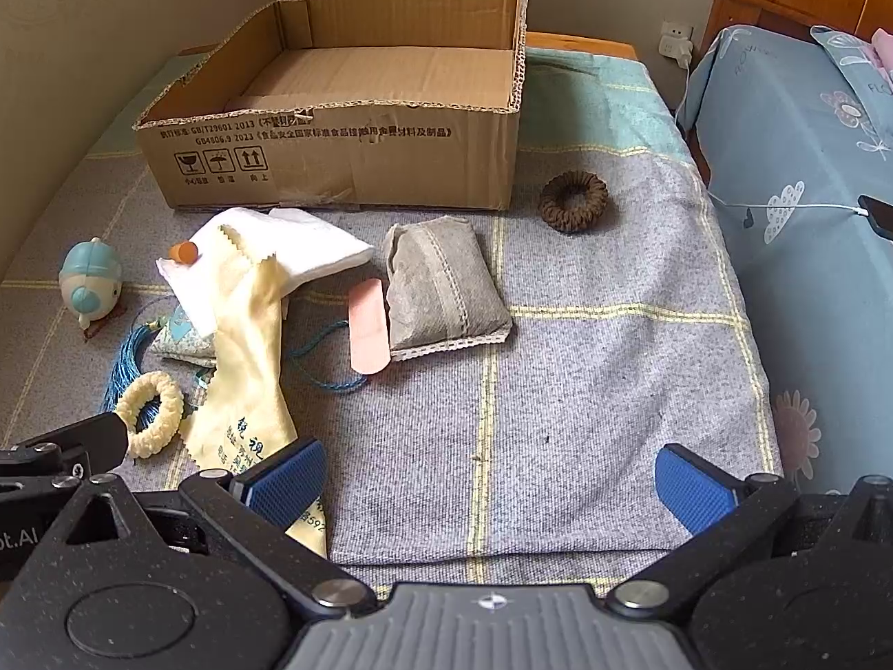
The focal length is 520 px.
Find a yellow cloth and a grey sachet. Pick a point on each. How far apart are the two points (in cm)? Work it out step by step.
Yellow cloth: at (248, 350), depth ~ 21.0 cm
Grey sachet: at (441, 281), depth ~ 26.3 cm
Gap in the image plane ~ 8.9 cm
Depth gap = 26.3 - 21.0 = 5.3 cm
Distance = sqrt(gap in the image plane**2 + depth gap**2) = sqrt(8.9**2 + 5.3**2) = 10.4 cm
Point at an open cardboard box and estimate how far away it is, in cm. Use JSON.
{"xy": [345, 164], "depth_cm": 28.8}
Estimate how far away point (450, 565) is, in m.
0.198
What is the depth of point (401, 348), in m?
0.250
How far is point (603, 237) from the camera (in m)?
0.313
